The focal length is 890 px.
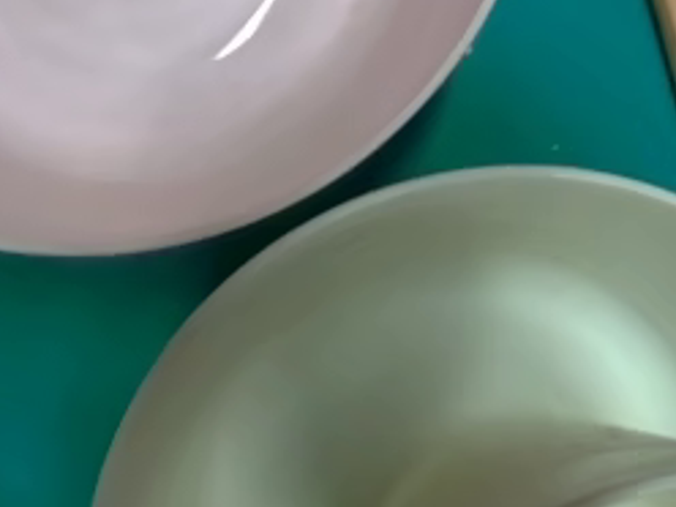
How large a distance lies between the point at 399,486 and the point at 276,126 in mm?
67

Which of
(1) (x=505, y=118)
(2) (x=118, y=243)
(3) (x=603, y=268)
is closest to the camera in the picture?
(2) (x=118, y=243)

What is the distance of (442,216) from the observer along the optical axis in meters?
0.15

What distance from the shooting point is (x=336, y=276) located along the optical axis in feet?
0.49

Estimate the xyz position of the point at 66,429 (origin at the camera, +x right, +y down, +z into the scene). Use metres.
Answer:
(-0.051, 0.033, 0.168)

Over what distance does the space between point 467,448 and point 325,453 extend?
0.082ft

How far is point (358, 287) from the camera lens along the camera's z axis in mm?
152

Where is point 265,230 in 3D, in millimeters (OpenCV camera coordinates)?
(-13, -4, 168)

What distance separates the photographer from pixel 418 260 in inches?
5.96

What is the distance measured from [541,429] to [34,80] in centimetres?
10.8

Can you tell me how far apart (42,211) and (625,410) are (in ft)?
0.34

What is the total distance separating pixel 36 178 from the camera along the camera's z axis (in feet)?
0.49

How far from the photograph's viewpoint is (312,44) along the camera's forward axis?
0.16 m

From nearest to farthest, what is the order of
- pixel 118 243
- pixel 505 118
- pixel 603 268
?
pixel 118 243 → pixel 603 268 → pixel 505 118

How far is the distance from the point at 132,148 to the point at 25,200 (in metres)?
0.02

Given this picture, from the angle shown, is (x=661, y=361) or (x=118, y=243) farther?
(x=661, y=361)

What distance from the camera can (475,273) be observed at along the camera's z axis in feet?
0.50

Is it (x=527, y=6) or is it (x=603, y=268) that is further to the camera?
(x=527, y=6)

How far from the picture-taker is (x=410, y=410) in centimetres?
15.6

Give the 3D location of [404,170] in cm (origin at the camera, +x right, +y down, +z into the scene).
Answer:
(1.3, -1.6, 17.0)

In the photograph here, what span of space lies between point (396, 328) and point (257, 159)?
1.47 inches

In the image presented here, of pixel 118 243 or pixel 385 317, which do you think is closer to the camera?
pixel 118 243

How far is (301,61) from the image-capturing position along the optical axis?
0.521 ft
